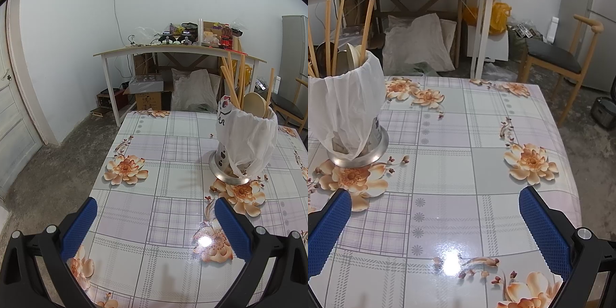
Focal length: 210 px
Q1. Which has the larger depth value, the rice cooker located at (x=607, y=111) or the wooden chair located at (x=556, y=60)?
A1. Between the rice cooker located at (x=607, y=111) and the wooden chair located at (x=556, y=60), the object deeper in the scene is the rice cooker.

Q2. is the holder located at (x=376, y=147) further away than 140 millimeters from cam
Reply YES or NO.
A2. YES

Q3. In this photo, does the spot at pixel (x=377, y=198) lie less than 200 millimeters from the point the shot was taken from? Reply YES or NO.
A3. NO

Q4. Need depth of the spot at pixel (x=342, y=104) from the camera.
A4. In this image, the depth of the spot at pixel (x=342, y=104) is roughly 225 millimeters.

